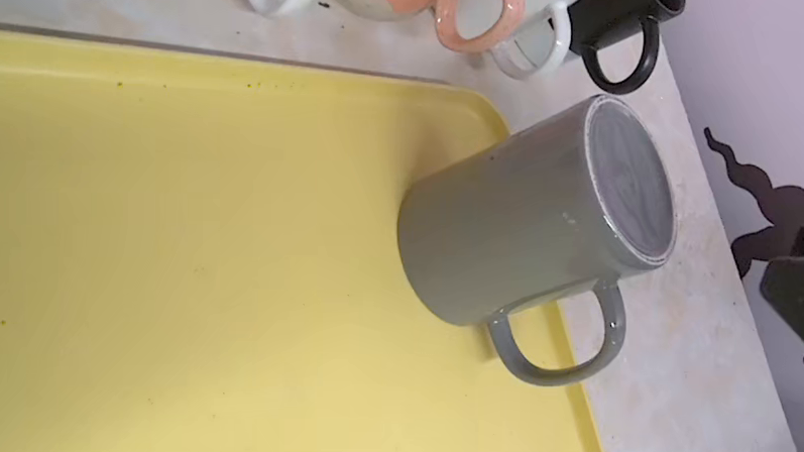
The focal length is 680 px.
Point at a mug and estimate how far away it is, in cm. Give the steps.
Location: (515, 230)
Opposite edges: (434, 313), (673, 196)
Span in pixels = √((673 − 434)² + (313 − 196)²) = 266 px
True span ≈ 12.7 cm
Distance from the camera = focal length × true span / span in pixels = 680 × 12.7 / 266 = 32.5 cm
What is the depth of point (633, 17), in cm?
44.8
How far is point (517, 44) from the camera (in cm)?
42.8
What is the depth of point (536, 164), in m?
0.290
